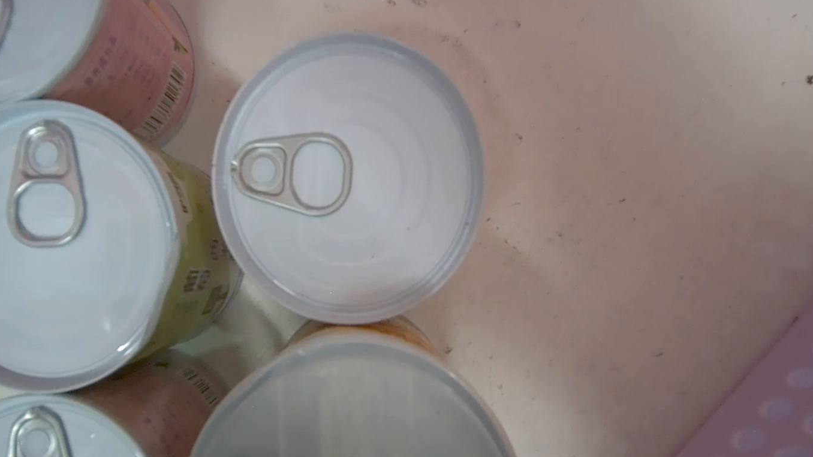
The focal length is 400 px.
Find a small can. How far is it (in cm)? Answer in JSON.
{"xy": [72, 267], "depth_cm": 11.2}
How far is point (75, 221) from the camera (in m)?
0.112
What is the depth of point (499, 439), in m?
0.090
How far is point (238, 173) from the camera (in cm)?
11.4
